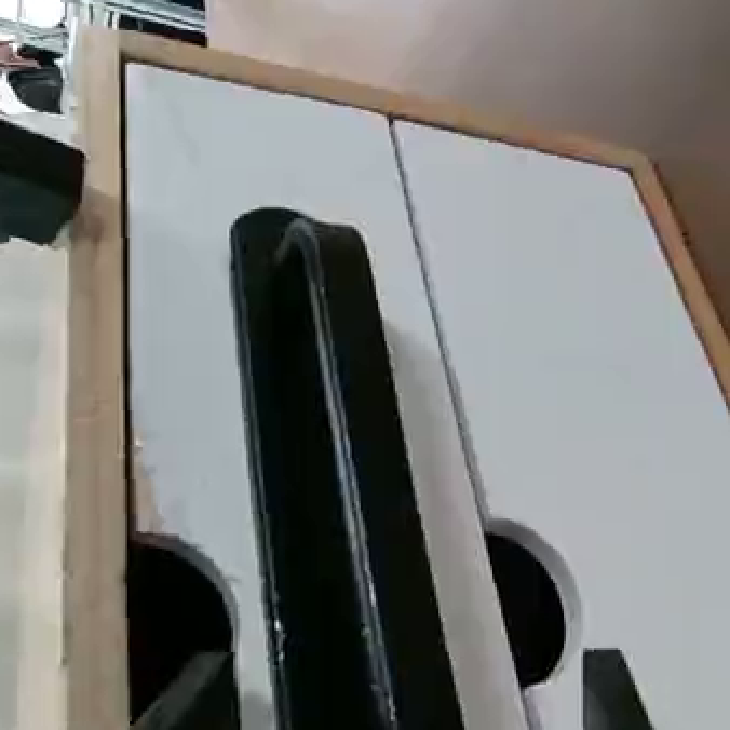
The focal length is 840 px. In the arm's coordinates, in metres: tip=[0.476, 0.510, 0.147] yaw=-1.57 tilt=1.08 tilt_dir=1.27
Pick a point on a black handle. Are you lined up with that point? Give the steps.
Black handle: pixel (331, 573)
Spot straight below the gripper: (414, 672)
Offset right in the picture: about -0.017 m
Offset up in the picture: about 0.018 m
Picture right, in the arm's axes = (cos(yaw), sin(yaw)) = (cos(-1.57), sin(-1.57)) = (0.001, -1.000)
Picture up, in the arm's axes = (-sin(yaw), cos(yaw)) = (1.000, 0.001)
Move = offset right * picture right + offset up * picture up = -0.017 * (0.001, -1.000) + 0.018 * (1.000, 0.001) = (0.018, 0.017) m
Goal = tip + move = (0.476, 0.510) + (0.018, 0.017) = (0.494, 0.527) m
Length of the move = sqrt(0.018^2 + 0.017^2) = 0.025 m
Lined up (within 0.02 m)? 0.025 >= 0.02, so no
